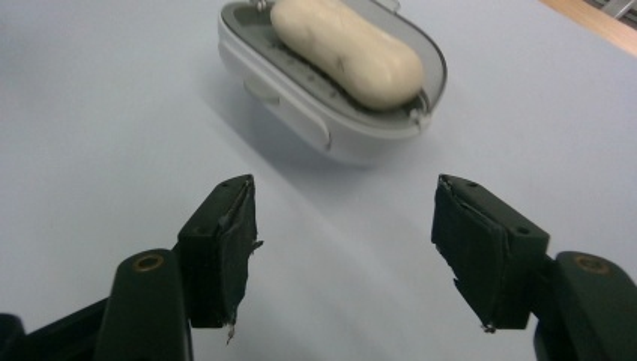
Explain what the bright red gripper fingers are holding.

The gripper fingers are black, not red, and they aren't holding anything.

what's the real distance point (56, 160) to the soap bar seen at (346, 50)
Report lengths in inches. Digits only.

7.4

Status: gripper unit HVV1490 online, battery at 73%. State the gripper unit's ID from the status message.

HVV1490

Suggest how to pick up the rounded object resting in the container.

Grip it gently but securely across its narrow sides, as its smooth surface may be slippery.

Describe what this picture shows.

Two black gripper fingers reach over a pale surface toward a light grey container holding a rounded cream-coloured bar that looks like soap.

